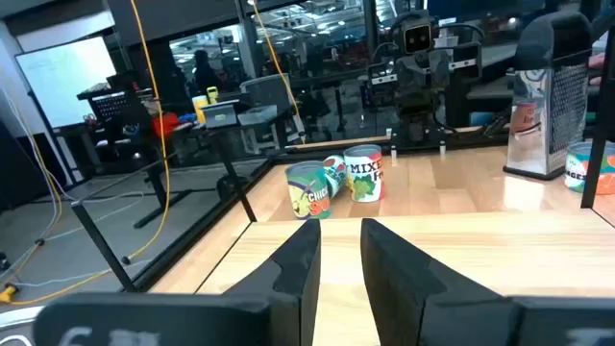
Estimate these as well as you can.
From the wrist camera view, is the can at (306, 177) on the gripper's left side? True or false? True.
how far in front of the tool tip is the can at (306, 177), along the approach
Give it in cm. Around 36.3 cm.
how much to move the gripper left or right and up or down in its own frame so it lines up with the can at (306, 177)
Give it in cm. Left by 1.8 cm, then down by 11.2 cm.
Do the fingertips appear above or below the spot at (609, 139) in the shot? Below.
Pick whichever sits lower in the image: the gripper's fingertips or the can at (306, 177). The gripper's fingertips.
